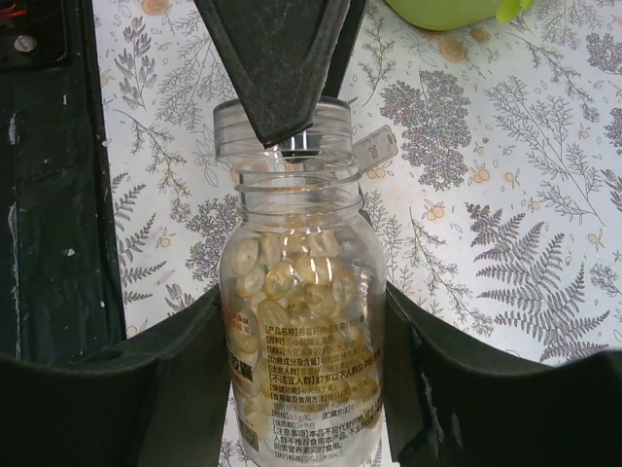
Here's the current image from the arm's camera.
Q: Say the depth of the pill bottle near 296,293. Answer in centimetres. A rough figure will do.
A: 10
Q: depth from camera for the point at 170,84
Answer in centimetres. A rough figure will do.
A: 36
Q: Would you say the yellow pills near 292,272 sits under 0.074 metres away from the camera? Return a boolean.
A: False
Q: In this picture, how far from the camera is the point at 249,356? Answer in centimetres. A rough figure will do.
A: 10
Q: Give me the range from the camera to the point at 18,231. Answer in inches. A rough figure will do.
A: 12
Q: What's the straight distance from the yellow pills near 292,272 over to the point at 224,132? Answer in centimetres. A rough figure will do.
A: 4
